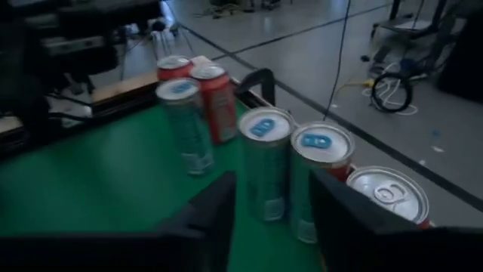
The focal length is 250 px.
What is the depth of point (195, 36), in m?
3.595
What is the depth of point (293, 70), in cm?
249.9
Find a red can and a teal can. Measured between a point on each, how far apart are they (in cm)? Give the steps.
Red can: pixel (208, 72), depth ≈ 36.1 cm
Teal can: pixel (321, 140), depth ≈ 21.1 cm
Gap in the image plane ≈ 15.2 cm
Depth gap = 36.1 - 21.1 = 15.0 cm
Distance = √(gap in the image plane² + depth gap²) = √(15.2² + 15.0²) = 21.4 cm
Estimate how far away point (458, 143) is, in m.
1.530
